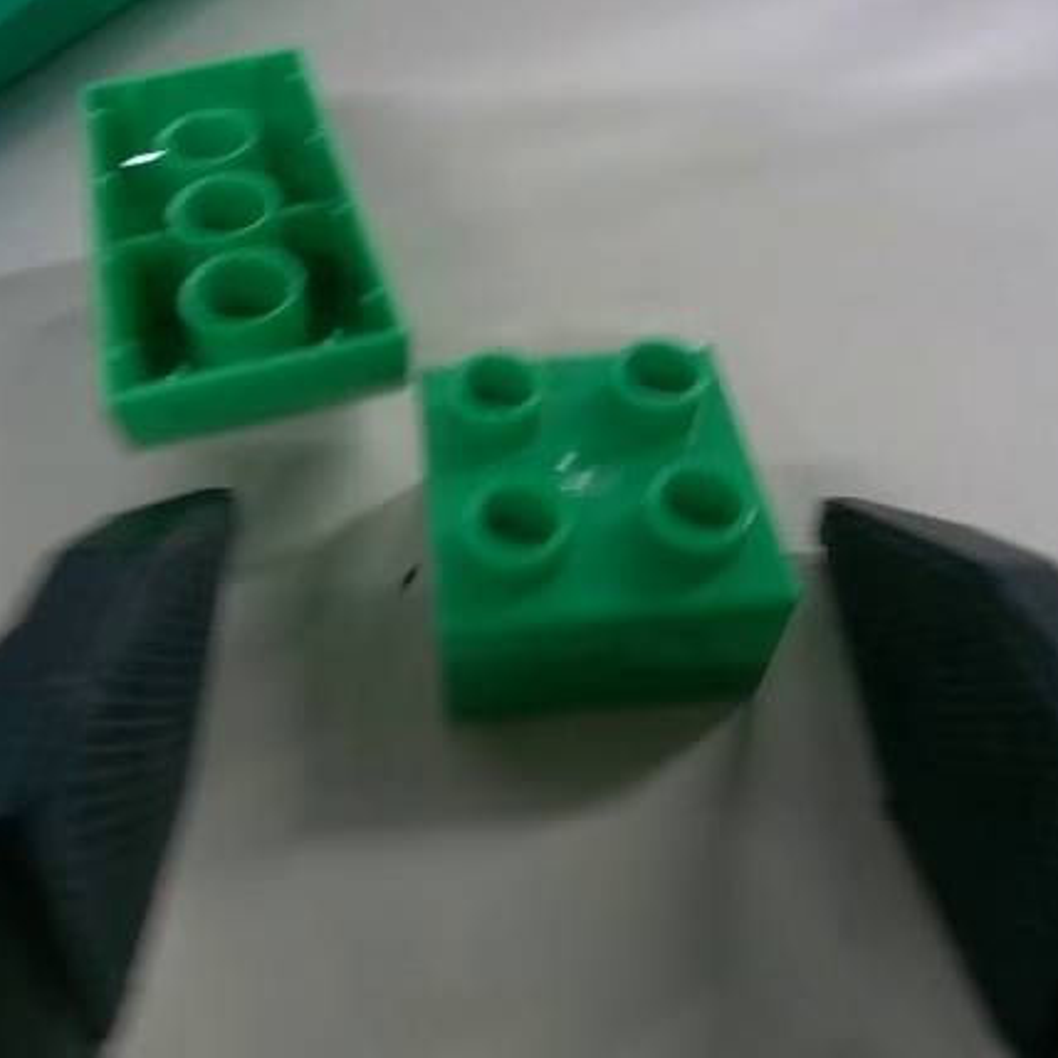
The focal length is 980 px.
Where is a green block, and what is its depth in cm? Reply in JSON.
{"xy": [614, 569], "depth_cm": 8.8}
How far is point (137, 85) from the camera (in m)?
0.135
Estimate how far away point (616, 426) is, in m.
0.099
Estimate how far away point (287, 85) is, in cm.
13.3
